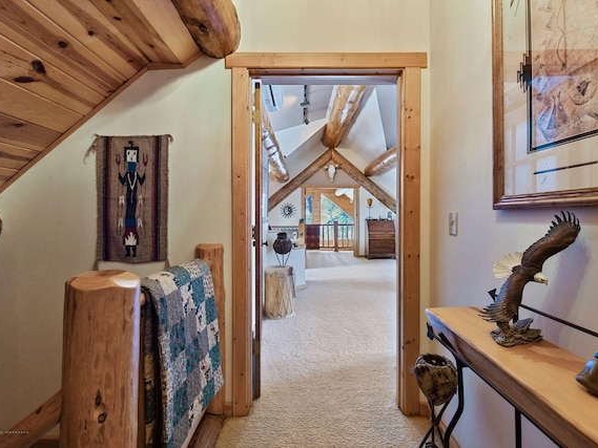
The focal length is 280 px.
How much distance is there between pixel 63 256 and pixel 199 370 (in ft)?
3.83

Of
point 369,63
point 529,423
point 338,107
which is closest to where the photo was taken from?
point 529,423

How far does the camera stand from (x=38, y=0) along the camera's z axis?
1038 mm

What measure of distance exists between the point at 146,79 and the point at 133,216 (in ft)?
2.72

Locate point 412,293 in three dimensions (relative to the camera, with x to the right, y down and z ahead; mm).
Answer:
(670, 409, 1668)

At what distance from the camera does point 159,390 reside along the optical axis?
3.28ft

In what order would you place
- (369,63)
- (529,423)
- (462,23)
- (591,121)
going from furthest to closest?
1. (369,63)
2. (462,23)
3. (529,423)
4. (591,121)

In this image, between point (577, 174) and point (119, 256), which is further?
point (119, 256)

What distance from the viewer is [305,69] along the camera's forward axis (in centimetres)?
169

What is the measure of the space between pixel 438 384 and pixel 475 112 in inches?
44.5

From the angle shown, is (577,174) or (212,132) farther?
(212,132)

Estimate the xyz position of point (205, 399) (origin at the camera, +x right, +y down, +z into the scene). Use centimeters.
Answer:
(-43, 80, 129)

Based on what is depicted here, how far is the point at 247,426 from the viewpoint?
1.59m

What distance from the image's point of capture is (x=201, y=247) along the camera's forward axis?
1613mm

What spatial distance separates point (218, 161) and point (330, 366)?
1.74 metres

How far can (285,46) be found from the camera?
66.7 inches

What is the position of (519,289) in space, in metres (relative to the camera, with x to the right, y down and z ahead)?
(0.60, 0.18, 0.77)

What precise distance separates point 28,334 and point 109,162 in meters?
1.17

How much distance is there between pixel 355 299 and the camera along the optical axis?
4.09 metres

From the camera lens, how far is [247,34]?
1.69m

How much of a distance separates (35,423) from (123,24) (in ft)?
5.75

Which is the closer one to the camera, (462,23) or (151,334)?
(151,334)

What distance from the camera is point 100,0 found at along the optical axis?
112 centimetres
